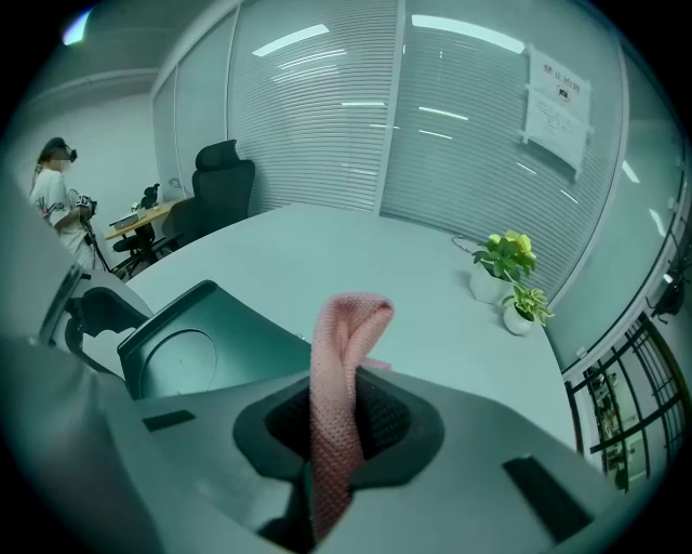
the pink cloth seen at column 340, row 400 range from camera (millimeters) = 65
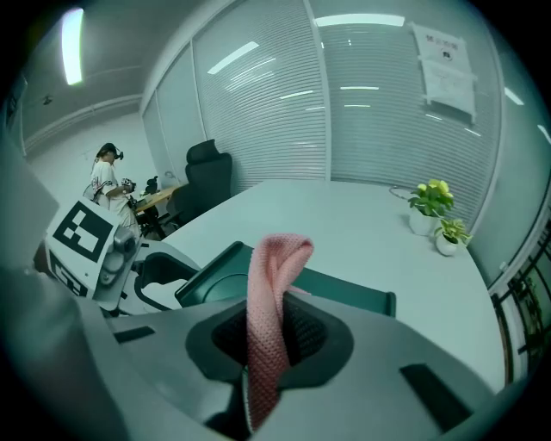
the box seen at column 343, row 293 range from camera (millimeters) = 128
